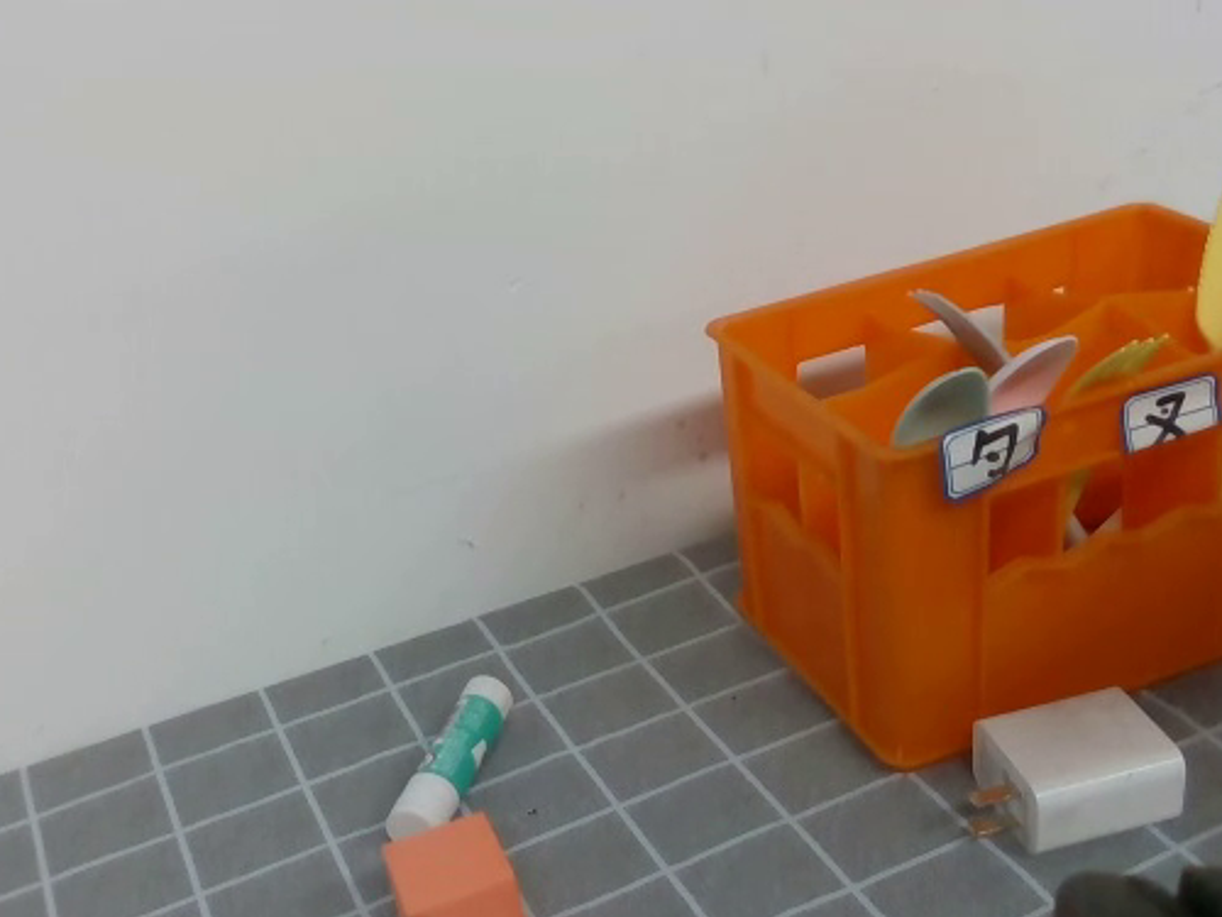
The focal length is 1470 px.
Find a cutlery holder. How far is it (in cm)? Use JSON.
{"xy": [1059, 490], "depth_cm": 51.0}
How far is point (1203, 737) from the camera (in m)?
0.535
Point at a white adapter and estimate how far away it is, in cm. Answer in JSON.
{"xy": [1081, 766], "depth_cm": 48.7}
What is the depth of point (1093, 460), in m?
0.502
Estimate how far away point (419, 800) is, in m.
0.526
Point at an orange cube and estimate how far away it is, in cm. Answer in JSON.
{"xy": [458, 901], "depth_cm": 45.9}
